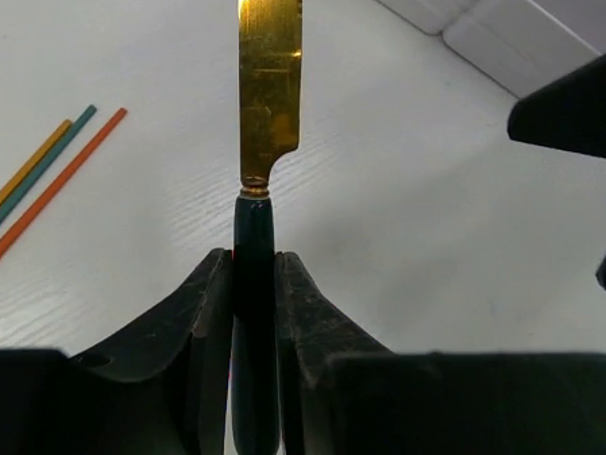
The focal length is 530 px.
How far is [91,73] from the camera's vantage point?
0.941 ft

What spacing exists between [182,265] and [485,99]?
23.8cm

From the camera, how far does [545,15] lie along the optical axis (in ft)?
1.009

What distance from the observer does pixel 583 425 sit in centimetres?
3.2

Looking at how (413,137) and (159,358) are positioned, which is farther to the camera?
(413,137)

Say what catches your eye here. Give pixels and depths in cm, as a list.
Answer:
- gold-bladed serrated knife (269,34): 12.7 cm

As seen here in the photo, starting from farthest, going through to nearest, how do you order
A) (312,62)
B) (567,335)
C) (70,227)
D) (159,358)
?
(567,335) > (312,62) > (70,227) > (159,358)

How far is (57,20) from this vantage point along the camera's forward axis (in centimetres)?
28.6

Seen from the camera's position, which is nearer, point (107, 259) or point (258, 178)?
point (258, 178)

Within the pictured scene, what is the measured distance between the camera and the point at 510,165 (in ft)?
1.210

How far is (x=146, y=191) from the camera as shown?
11.27 inches

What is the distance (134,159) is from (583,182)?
0.312 meters

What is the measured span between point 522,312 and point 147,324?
0.313m

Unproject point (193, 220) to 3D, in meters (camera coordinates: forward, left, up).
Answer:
(0.292, 0.061, 0.004)

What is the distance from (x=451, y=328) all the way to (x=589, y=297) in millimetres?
111

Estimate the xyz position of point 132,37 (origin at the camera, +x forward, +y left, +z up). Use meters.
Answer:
(0.298, 0.099, 0.111)

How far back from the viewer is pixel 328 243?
315mm

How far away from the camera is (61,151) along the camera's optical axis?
10.79 inches
